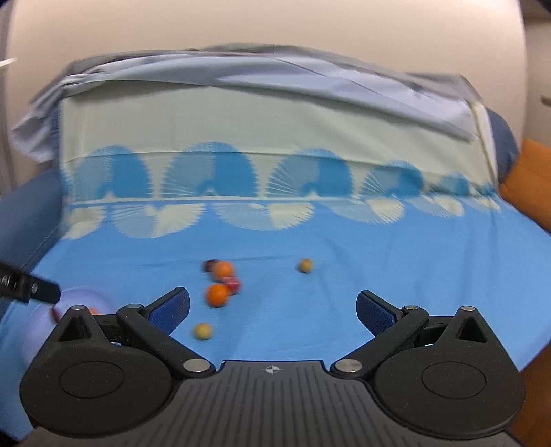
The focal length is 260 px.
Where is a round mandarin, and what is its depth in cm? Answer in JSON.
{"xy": [217, 295], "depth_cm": 38.9}
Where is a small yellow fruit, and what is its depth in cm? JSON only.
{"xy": [203, 329], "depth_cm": 33.5}
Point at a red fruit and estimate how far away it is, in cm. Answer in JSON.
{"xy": [232, 283], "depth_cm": 41.6}
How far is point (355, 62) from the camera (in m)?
0.666
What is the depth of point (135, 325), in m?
0.073
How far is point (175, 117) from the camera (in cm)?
61.4
